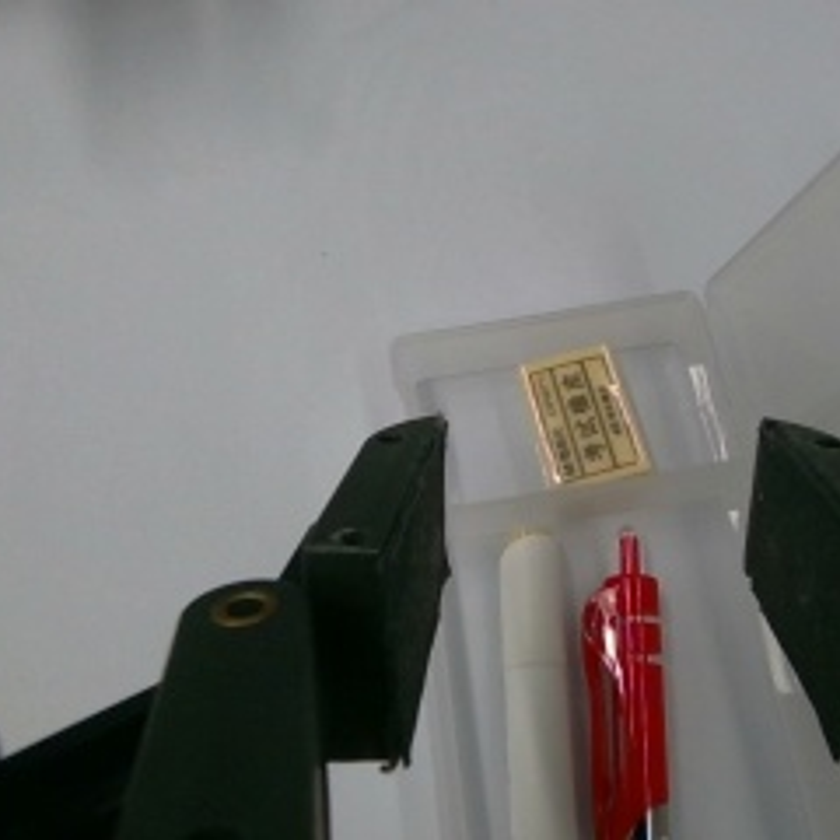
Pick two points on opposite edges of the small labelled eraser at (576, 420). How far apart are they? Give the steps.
Actual size ≈ 2.1 cm
Endpoints: (537, 430), (629, 407)
Size in the image = √((629 - 537)² + (430 - 407)²) = 95 px
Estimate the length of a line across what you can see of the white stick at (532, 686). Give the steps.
Actual size ≈ 1.3 cm
Endpoints: (507, 688), (570, 685)
Size in the image = √((570 - 507)² + (688 - 685)²) = 63 px
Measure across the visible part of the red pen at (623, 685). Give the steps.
Actual size ≈ 1.5 cm
Endpoints: (587, 687), (664, 684)
Size in the image = √((664 - 587)² + (687 - 684)²) = 77 px
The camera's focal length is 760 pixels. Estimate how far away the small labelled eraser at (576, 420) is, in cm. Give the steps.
Depth = focal length · actual size / size in the image = 760 · 2.1 / 95 = 16.8 cm
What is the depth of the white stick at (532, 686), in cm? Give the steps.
Depth = focal length · actual size / size in the image = 760 · 1.3 / 63 = 15.7 cm
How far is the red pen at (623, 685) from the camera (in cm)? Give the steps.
Depth = focal length · actual size / size in the image = 760 · 1.5 / 77 = 14.8 cm
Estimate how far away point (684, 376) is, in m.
0.187
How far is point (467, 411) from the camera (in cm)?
18.5
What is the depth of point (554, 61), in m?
0.231
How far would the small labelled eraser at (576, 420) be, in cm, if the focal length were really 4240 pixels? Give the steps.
Depth = focal length · actual size / size in the image = 4240 · 2.1 / 95 = 93.7 cm
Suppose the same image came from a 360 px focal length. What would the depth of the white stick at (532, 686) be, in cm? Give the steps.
Depth = focal length · actual size / size in the image = 360 · 1.3 / 63 = 7.4 cm
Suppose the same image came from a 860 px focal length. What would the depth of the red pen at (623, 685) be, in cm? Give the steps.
Depth = focal length · actual size / size in the image = 860 · 1.5 / 77 = 16.8 cm
